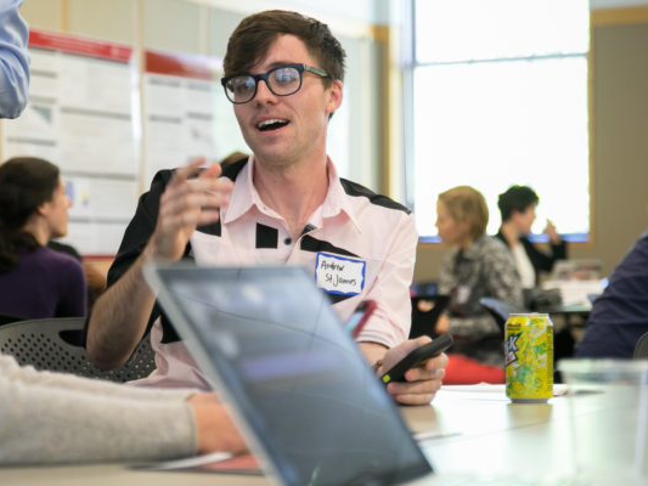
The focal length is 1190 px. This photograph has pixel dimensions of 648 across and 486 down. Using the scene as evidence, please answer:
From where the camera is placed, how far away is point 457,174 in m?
11.3

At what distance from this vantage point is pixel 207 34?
8.80 meters

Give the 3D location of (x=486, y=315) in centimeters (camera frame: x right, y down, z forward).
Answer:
(87, 39, 639)

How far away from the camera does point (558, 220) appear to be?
35.9 ft

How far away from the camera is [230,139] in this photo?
897cm

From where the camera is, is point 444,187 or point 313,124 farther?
point 444,187

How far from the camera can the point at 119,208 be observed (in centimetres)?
775

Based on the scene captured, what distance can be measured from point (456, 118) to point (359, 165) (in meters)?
1.11

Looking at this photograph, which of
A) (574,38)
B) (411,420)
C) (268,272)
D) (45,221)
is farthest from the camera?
(574,38)

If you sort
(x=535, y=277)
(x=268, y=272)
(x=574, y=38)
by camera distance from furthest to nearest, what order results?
(x=574, y=38), (x=535, y=277), (x=268, y=272)

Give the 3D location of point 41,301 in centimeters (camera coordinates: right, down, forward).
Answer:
(-91, 19, 381)

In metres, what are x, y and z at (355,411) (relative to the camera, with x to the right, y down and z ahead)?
(0.03, 0.16, 1.13)

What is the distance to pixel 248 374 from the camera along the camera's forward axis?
0.99m

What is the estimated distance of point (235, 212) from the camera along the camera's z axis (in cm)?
239

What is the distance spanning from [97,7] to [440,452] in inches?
266

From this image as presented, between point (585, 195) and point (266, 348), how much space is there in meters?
10.2

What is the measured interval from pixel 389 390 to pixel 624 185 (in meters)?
9.16

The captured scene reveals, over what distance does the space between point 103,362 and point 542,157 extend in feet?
29.7

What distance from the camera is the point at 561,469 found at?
1.26 meters

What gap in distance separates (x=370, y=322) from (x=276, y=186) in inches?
13.8

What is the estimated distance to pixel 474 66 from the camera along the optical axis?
11130mm

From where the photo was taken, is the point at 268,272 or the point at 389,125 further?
the point at 389,125

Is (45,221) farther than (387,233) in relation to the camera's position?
Yes
